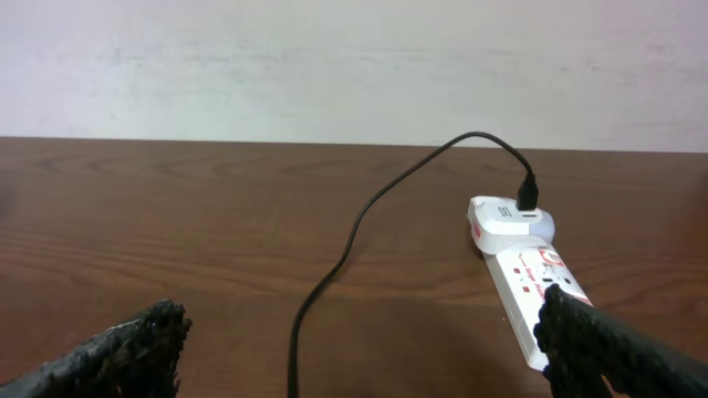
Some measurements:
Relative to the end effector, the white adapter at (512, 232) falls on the right.
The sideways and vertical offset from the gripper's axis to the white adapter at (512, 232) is 14.6 cm to the right and 9.3 cm down.
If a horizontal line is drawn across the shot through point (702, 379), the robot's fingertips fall above it.
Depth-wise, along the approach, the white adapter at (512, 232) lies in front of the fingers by 21.1 cm.
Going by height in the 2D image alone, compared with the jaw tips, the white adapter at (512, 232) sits higher.
